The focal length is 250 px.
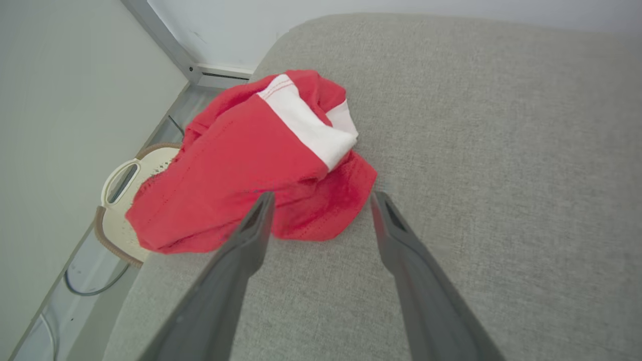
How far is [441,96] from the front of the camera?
169 millimetres

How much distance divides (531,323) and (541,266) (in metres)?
0.03

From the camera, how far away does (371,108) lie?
0.18 m

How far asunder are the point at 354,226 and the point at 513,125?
0.379 ft

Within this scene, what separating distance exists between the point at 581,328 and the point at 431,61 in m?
0.18

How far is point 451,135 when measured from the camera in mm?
154

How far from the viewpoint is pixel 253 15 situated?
51.5cm

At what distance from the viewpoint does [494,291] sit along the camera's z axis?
0.12 m

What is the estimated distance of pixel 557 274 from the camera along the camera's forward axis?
0.361ft

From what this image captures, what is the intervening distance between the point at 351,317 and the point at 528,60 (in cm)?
20.5

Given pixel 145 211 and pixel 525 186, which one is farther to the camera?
pixel 145 211

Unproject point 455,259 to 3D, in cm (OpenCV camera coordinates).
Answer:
(7.0, 4.5, 12.5)

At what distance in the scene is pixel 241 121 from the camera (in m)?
0.15

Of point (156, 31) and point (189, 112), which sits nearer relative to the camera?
point (156, 31)

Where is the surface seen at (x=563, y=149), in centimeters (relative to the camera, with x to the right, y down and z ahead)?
(13.7, -1.3, 13.2)

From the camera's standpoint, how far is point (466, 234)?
0.13 meters

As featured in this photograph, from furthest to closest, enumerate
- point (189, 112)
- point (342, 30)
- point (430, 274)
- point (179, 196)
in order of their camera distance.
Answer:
point (189, 112), point (342, 30), point (179, 196), point (430, 274)

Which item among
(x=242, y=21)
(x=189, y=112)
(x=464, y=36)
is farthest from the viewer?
(x=189, y=112)

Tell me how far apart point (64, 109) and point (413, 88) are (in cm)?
63.2

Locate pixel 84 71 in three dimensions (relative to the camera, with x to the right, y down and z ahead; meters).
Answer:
(-0.470, -0.203, 0.464)

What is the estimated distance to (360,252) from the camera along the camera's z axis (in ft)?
0.46

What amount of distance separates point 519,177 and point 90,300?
88.2 centimetres

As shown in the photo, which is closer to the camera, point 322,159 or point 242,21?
point 322,159
